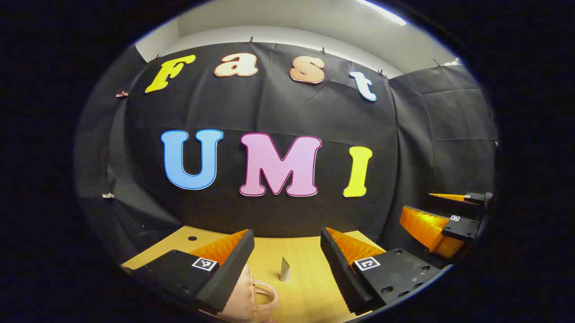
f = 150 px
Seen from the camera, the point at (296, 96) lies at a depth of 68.7 cm.
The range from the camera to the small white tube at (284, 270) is 35.5 cm.
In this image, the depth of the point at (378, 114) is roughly 74.0 cm.
